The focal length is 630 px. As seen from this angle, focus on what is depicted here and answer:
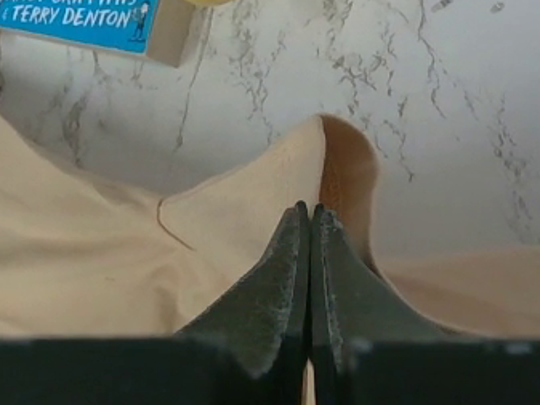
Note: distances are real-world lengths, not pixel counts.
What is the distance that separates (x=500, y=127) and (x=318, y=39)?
10.2 centimetres

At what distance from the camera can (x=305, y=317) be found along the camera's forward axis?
0.090 meters

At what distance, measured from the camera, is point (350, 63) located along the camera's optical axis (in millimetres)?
306

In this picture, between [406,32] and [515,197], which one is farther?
[406,32]

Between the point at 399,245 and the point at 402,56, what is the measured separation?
0.091 m

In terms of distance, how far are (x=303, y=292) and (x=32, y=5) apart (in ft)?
1.056

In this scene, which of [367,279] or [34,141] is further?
[34,141]

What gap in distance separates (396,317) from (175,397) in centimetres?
5.7

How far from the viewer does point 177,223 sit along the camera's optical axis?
307 mm

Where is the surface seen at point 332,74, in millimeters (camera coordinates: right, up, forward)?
(31, 64, 310)

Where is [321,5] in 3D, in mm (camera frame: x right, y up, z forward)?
(26, 101, 314)

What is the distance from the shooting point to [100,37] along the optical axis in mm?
332

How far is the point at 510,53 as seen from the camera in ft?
0.905

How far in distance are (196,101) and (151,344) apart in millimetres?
312

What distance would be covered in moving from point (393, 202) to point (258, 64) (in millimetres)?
102

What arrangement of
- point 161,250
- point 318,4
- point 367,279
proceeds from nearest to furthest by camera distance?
point 367,279 → point 318,4 → point 161,250

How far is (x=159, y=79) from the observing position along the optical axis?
1.148 ft

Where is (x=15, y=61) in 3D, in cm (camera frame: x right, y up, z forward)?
(-15.7, 8.7, 39.2)

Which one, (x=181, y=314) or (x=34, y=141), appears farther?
(x=34, y=141)

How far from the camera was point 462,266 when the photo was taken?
26.6 centimetres

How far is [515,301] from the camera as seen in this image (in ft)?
0.842

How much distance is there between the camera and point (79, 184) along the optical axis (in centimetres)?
35.2

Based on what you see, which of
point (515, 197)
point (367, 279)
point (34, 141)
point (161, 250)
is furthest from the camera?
point (34, 141)
